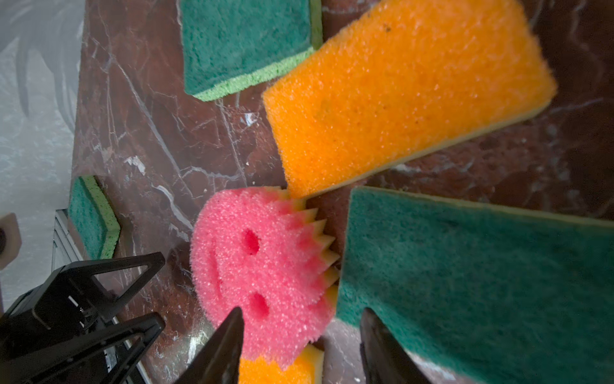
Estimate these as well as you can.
> Suppose a robot drags the orange sponge located at x=431, y=72 a little to the left. Relative to the image, is that toward the centre or away from the centre?
toward the centre
> If someone denied that the green-topped sponge located at x=90, y=212 is nearer the camera than the green sponge located at x=487, y=284, would they be wrong or right?
right
> To make the round pink smiley sponge located at x=261, y=256 bump the orange sponge located at x=431, y=72 by a sideways shove, should the shove go leftward or rightward, as the camera sees it?
rightward
> Would the green-topped sponge located at x=90, y=212 need a longer hook than the green sponge located at x=487, y=284 to pull it in to the camera?
yes
> If this photo were rotated 90 degrees clockwise, would the green-topped sponge located at x=90, y=212 be below or above the green sponge located at x=487, y=284?
above
> Which side of the round pink smiley sponge located at x=261, y=256 is the inner side, facing the green-topped sponge located at x=90, y=212, in the image, left or right?
left
